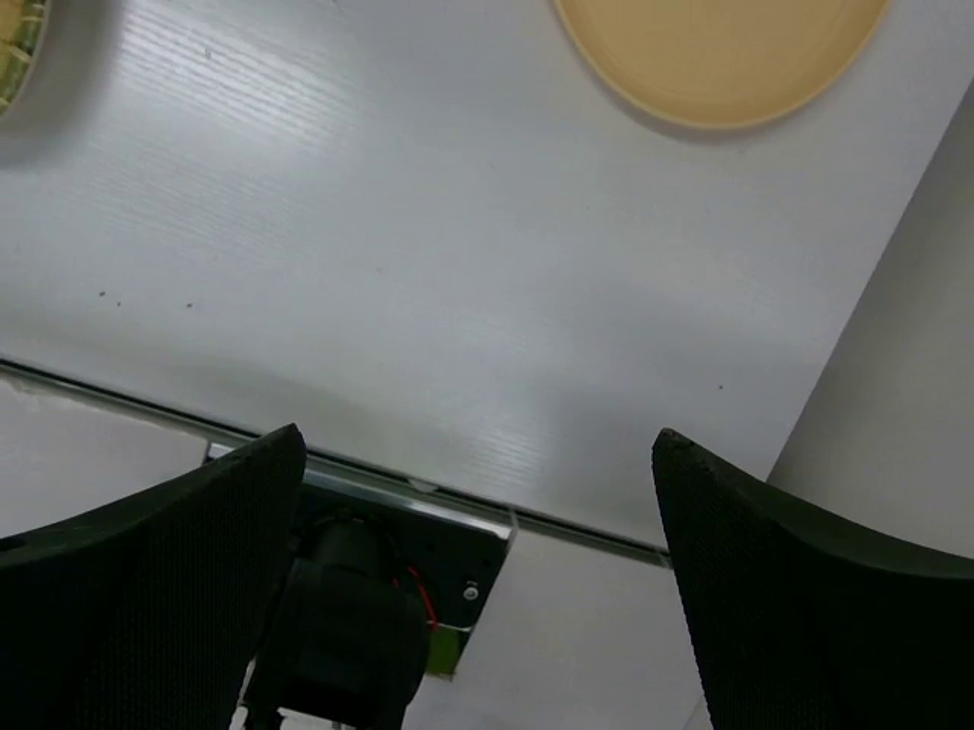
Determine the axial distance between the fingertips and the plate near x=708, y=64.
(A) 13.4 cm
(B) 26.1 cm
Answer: (B) 26.1 cm
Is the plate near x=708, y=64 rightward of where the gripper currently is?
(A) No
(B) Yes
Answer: (B) Yes
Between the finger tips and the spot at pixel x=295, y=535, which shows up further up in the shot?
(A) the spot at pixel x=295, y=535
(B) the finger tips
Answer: (B) the finger tips
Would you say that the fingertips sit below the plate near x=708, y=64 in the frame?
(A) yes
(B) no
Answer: (A) yes
